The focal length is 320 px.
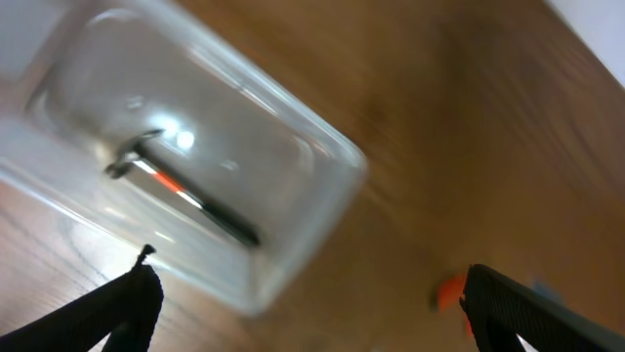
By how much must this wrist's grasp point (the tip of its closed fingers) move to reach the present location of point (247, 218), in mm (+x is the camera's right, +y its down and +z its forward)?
(-74, 18, 285)

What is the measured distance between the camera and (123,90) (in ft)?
1.107

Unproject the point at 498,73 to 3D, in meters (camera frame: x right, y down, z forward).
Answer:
(0.248, -0.132, 0.413)

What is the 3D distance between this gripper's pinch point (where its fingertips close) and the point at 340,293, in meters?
0.346

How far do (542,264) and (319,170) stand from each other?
14.63 inches

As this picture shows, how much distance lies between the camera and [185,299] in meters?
0.380

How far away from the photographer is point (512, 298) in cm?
7.5

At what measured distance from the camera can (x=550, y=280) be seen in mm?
475

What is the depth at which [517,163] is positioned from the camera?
437 millimetres

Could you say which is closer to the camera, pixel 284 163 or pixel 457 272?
pixel 284 163

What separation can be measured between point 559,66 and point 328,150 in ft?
1.118

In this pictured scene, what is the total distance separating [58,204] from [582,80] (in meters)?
0.681

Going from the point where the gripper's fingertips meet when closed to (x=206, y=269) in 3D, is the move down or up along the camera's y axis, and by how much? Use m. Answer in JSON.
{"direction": "down", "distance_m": 0.079}

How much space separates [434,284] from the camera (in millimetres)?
439

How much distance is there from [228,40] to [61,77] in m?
0.176

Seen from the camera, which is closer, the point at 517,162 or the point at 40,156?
the point at 40,156

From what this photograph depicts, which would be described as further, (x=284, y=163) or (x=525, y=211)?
(x=525, y=211)

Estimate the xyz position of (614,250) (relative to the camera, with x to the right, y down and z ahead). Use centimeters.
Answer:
(47.5, 11.8, 48.9)

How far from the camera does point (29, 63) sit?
0.319m

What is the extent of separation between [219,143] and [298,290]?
0.209 m

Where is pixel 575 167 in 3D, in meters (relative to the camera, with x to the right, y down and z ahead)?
(0.386, -0.010, 0.455)

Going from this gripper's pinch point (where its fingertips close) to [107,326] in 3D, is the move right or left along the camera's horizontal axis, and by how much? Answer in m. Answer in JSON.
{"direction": "left", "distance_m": 0.046}

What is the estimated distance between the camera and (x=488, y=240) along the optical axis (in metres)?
0.446

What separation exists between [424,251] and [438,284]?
55mm

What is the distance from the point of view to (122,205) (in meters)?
0.353
